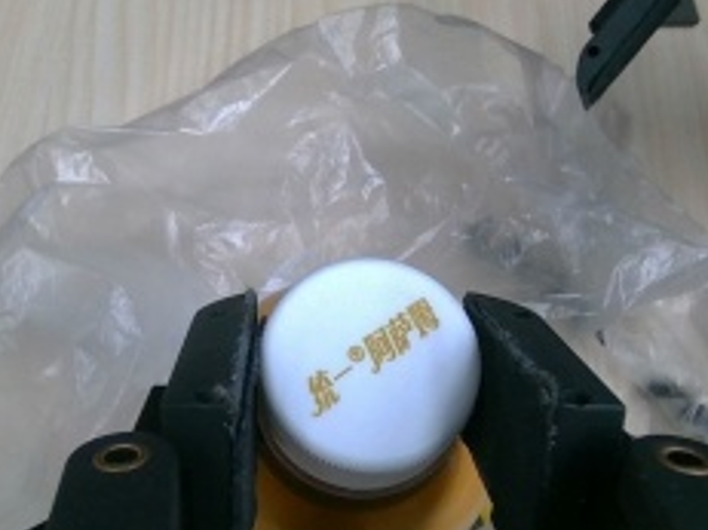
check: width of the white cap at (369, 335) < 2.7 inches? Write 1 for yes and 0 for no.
1
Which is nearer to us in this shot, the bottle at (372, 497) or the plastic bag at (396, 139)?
The bottle, by the look of it.
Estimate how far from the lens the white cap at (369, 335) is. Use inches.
About 3.6 inches.
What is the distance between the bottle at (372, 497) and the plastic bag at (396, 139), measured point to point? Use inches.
Around 6.8 inches.
